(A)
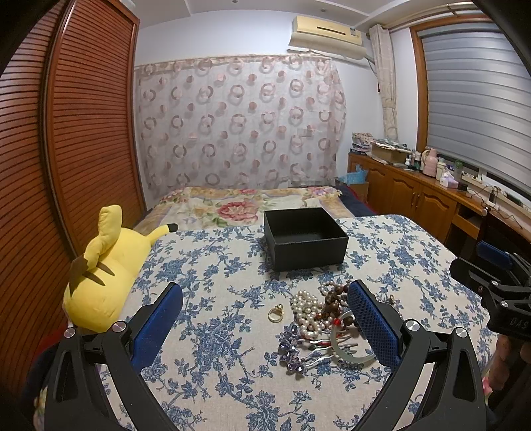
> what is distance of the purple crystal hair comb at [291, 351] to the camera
0.6 ft
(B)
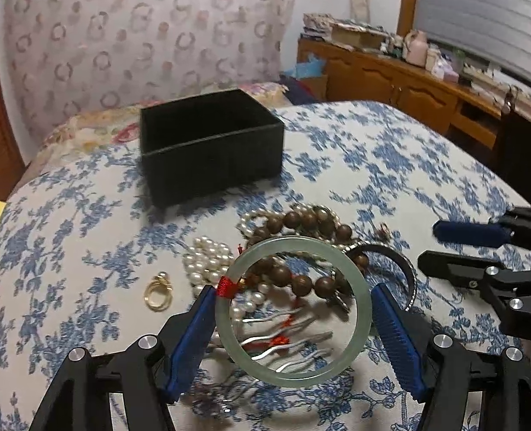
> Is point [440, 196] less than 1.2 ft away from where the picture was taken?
yep
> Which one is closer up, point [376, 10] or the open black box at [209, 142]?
the open black box at [209, 142]
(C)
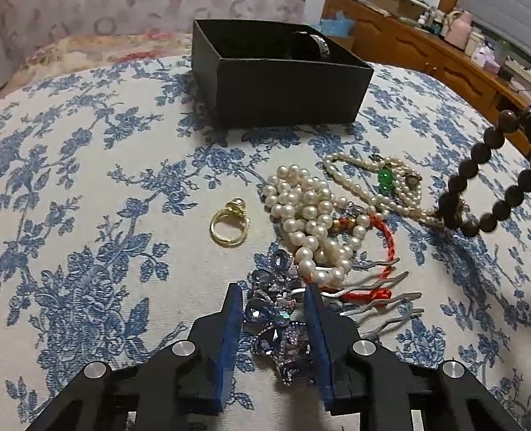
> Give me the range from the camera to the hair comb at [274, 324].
0.4 ft
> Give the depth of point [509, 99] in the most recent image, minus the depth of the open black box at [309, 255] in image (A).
1.8 ft
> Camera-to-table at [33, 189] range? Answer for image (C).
0.5 ft
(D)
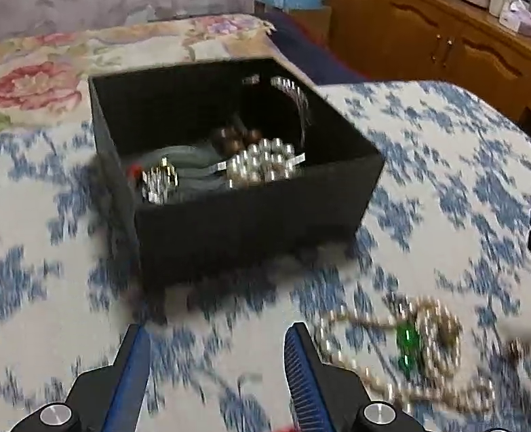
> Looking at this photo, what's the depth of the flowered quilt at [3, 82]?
3.0 ft
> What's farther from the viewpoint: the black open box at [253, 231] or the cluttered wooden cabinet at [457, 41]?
the cluttered wooden cabinet
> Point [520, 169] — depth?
1.1 ft
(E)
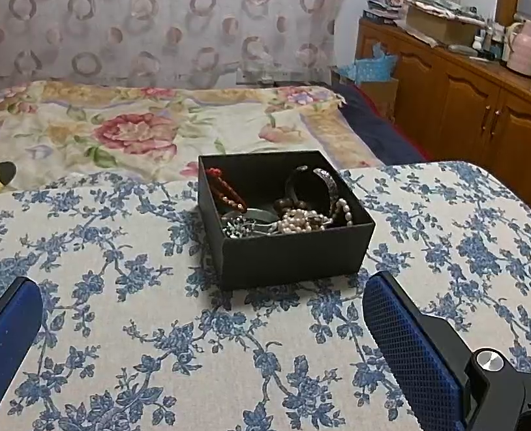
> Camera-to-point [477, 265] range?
1.2 ft
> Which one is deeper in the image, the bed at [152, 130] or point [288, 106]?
point [288, 106]
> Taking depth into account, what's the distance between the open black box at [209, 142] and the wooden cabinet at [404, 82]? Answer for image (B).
4.8 ft
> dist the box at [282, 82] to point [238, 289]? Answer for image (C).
0.5 ft
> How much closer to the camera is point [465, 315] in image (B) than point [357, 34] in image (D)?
5.2 ft
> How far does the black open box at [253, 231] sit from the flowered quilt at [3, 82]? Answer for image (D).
3.4 ft
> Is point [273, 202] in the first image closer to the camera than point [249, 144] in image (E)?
nope
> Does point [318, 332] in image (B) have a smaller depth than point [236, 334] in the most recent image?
yep
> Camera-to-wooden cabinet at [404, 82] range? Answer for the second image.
4.0 ft
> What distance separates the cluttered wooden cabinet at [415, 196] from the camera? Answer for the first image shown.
4.2 ft
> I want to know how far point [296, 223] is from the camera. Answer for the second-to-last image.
0.7 ft
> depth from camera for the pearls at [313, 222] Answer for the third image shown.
0.5 ft
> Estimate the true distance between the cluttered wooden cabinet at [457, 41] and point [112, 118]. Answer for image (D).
4.7 ft
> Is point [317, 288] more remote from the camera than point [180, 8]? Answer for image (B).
nope
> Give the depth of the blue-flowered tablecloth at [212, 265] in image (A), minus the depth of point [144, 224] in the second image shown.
0.4 ft
